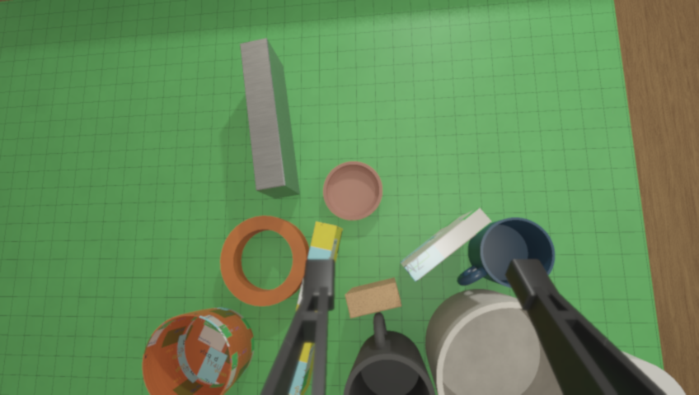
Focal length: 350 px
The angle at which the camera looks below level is 79°.
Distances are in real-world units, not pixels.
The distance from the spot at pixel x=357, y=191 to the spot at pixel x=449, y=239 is 17.1 centimeters.
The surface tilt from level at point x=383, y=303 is 0°.
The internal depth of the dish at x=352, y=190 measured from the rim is 1.1 centimeters.
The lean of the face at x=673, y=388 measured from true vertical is 90°.
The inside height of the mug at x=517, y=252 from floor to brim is 6.3 centimeters.
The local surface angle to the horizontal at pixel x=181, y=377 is 85°.
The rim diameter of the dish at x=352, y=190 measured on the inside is 6.7 centimeters.
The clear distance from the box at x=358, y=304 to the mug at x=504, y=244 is 6.6 centimeters.
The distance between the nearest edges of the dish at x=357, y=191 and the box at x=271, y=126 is 3.3 centimeters.
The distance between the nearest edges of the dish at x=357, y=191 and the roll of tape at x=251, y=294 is 4.8 centimeters.
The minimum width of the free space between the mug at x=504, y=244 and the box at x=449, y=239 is 1.3 centimeters.
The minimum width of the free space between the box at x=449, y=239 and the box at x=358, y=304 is 1.7 centimeters.
